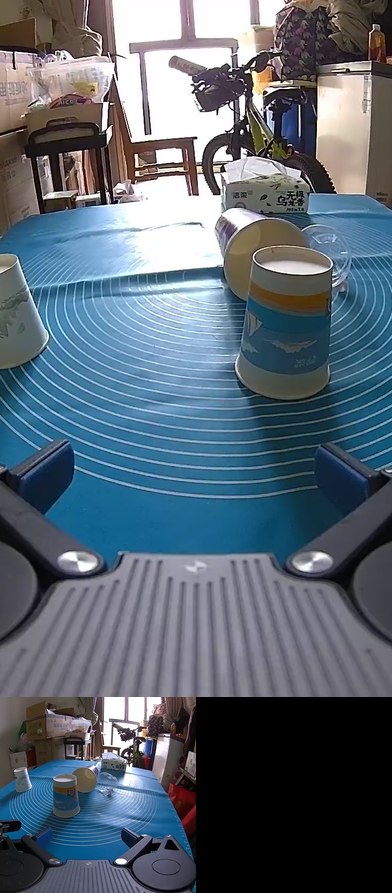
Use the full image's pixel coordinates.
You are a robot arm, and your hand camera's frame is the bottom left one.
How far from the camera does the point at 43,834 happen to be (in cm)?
10.5

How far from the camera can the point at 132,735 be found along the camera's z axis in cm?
142.5

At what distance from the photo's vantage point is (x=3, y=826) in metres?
0.102

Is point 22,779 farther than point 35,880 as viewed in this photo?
Yes

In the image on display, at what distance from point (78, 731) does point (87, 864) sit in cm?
106.8

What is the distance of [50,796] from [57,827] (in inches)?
5.44

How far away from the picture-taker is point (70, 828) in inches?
9.03

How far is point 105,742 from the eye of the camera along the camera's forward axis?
2.831 m

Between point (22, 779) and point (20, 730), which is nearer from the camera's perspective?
point (22, 779)

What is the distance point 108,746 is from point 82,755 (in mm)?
1153

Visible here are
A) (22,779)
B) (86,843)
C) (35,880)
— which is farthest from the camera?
(22,779)

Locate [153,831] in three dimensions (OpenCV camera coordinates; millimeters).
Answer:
(132, 83, 233)

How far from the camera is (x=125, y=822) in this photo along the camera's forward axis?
257mm

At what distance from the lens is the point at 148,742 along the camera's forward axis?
1913 mm

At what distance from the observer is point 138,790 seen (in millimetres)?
409

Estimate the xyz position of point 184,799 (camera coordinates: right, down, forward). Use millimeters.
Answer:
(817, 22, 842)

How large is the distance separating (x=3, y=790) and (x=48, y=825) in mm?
321
